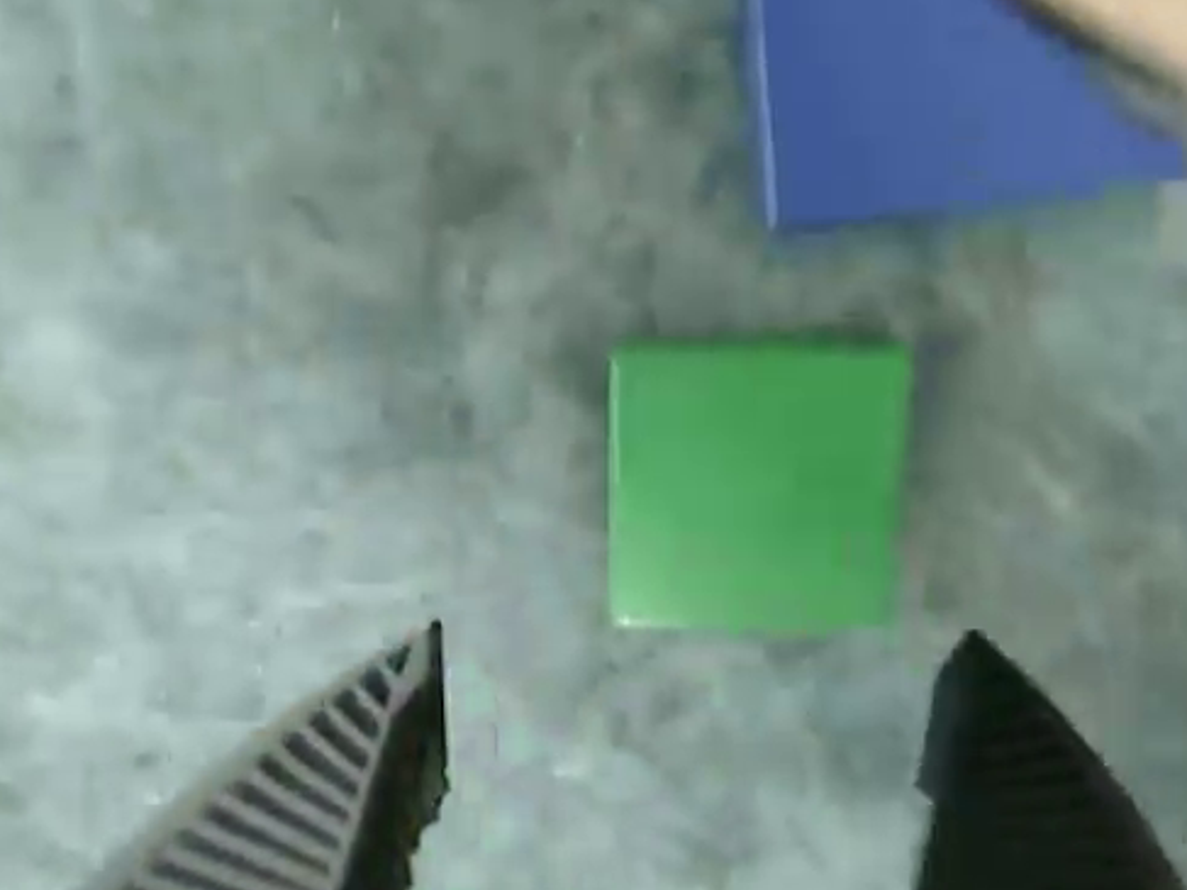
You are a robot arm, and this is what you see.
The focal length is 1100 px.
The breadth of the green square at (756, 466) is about 3.1 centimeters.
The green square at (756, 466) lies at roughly 11.8 centimeters from the camera.
